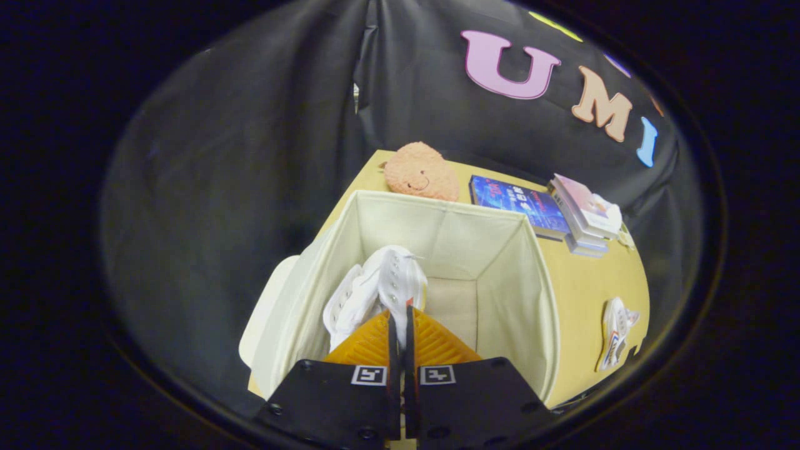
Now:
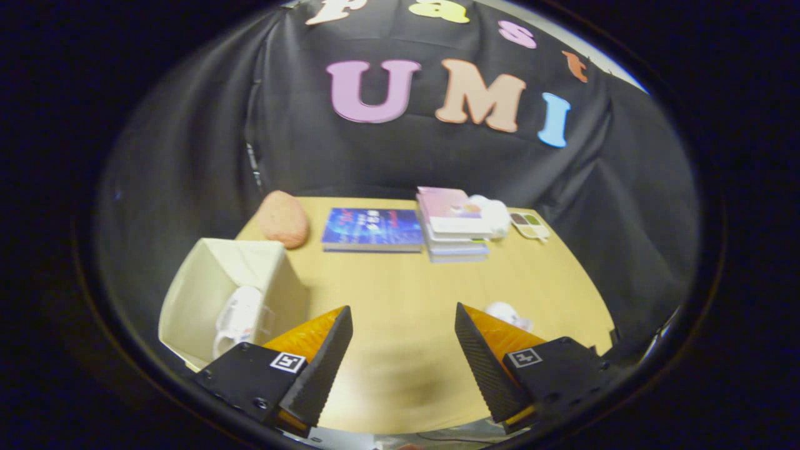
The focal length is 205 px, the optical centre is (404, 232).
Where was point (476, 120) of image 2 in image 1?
[599, 124]
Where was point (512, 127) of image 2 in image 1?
[621, 139]
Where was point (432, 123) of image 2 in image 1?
[564, 115]
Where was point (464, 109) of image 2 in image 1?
[592, 112]
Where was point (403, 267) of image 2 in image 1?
[554, 255]
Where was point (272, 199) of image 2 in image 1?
[416, 151]
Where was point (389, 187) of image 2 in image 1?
[510, 165]
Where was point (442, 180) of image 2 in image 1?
[560, 170]
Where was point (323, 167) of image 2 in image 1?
[447, 128]
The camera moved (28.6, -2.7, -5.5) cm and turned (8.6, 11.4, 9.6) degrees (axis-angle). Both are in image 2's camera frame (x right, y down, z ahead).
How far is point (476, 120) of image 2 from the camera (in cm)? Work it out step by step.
In image 1: (599, 124)
Lens distortion: too large to triangulate
Depth by eye: about 65.5 cm
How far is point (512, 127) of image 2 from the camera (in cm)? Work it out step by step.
In image 1: (621, 139)
Lens distortion: too large to triangulate
Depth by eye: about 66.6 cm
